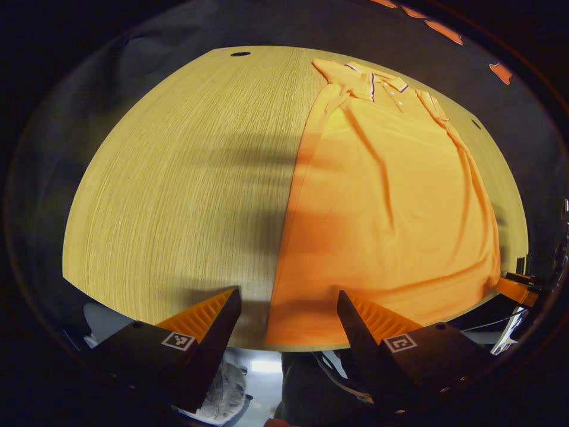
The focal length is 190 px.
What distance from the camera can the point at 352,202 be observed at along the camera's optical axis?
0.515ft

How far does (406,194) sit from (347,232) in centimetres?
8.2

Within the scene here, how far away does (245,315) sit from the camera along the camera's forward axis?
12.9 cm

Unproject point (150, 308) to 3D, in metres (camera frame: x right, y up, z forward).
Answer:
(-0.128, -0.101, 0.123)

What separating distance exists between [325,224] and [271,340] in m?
0.121

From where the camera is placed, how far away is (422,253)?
142 mm

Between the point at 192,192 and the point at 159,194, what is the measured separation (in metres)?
0.038

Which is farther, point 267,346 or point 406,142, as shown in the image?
point 406,142

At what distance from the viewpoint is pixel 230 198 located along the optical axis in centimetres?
15.5

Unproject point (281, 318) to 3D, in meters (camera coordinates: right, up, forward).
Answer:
(-0.003, -0.093, 0.128)

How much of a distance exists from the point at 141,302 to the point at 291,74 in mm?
379

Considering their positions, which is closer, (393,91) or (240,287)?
(240,287)

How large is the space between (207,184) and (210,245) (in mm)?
62

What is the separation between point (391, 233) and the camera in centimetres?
14.6

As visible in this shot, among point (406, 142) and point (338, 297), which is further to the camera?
point (406, 142)

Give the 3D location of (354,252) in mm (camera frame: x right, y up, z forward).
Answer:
(56, -36, 143)

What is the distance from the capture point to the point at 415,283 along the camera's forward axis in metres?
0.134

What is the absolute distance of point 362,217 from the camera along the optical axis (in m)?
0.152

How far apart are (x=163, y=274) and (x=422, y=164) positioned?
0.991ft

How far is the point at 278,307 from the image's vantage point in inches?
5.16

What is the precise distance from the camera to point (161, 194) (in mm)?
154
